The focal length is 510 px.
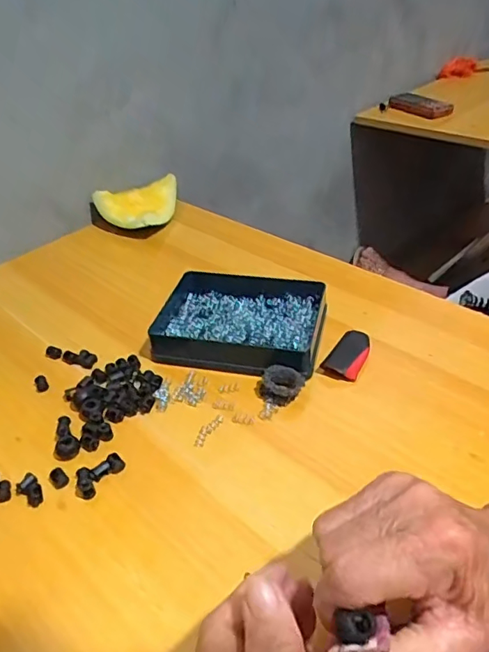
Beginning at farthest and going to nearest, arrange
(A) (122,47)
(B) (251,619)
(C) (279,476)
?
(A) (122,47) → (C) (279,476) → (B) (251,619)

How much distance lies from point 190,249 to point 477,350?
0.35 meters

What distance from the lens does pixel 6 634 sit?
291 millimetres

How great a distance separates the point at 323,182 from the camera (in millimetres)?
1140

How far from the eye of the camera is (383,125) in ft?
3.33

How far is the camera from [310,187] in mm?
1132

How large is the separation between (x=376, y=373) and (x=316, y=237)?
0.82 metres

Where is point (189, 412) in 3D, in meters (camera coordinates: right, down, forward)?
(-0.044, 0.070, 0.417)

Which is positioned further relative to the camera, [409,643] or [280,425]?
[280,425]

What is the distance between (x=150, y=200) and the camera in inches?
26.26

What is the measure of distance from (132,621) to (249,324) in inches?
10.42

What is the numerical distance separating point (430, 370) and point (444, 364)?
1.7cm

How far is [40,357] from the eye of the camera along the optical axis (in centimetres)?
48.0

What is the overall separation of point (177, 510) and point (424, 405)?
206 millimetres

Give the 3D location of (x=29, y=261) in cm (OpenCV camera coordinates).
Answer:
(-26.3, -7.9, 62.8)

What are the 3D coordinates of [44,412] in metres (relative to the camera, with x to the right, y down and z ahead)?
(-0.165, 0.071, 0.424)

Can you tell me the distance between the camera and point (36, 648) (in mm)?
284

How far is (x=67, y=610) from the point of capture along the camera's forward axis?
0.30 meters

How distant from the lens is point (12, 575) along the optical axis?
1.042 feet

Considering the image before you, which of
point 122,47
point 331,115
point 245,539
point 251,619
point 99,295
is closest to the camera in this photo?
point 251,619

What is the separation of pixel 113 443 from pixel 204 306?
0.17 m

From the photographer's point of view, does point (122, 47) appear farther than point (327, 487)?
Yes

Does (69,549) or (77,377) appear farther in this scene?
(77,377)
